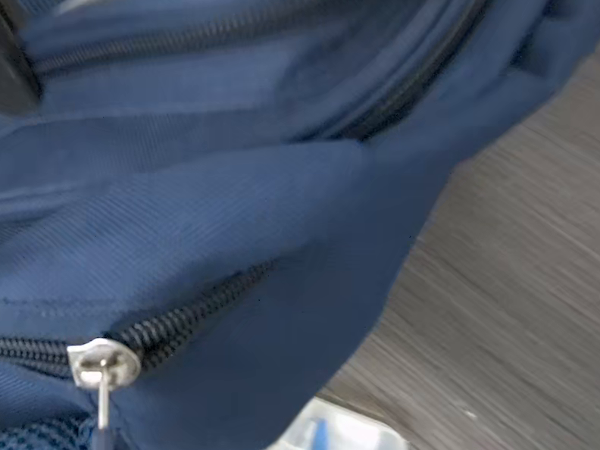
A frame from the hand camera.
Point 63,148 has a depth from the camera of 12.7 cm.
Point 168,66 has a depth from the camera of 12.8 cm.
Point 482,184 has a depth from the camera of 24.6 cm.
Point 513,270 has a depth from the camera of 24.1 cm.
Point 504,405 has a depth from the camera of 23.1 cm.
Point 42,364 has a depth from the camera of 10.4 cm.
